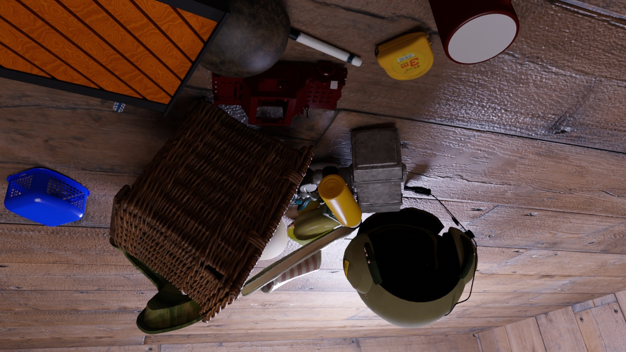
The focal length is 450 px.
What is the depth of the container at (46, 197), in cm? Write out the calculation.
Endpoints: (6, 179), (86, 205)
True size ≈ 14.4 cm
Size in pixels = √((86 - 6)² + (205 - 179)²) = 84 px
Distance = focal length · true size / size in pixels = 450 · 14.4 / 84 = 77.1 cm
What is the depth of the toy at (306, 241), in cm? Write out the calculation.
Endpoints: (288, 224), (330, 231)
True size ≈ 9.6 cm
Size in pixels = √((330 - 288)² + (231 - 224)²) = 43 px
Distance = focal length · true size / size in pixels = 450 · 9.6 / 43 = 100.5 cm
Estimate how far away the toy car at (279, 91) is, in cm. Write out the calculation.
Endpoints: (211, 85), (345, 83)
True size ≈ 17.1 cm
Size in pixels = √((345 - 211)² + (85 - 83)²) = 134 px
Distance = focal length · true size / size in pixels = 450 · 17.1 / 134 = 57.4 cm
